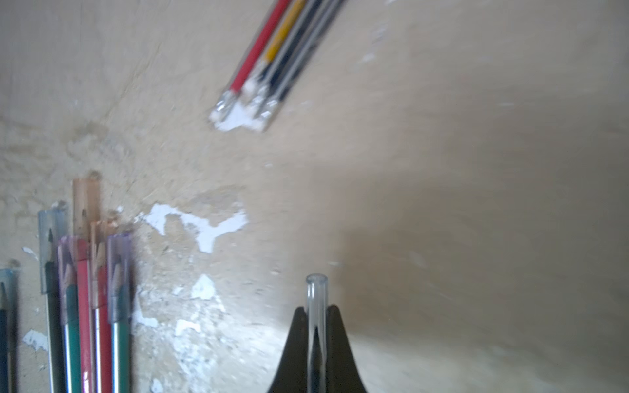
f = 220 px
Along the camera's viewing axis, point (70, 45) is 5.8 inches out.
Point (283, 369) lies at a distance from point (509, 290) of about 4.8 inches.
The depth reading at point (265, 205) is 5.1 inches.
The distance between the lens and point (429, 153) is 4.8 inches.
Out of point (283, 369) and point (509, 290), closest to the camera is point (283, 369).
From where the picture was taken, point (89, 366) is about 4.9 inches away.
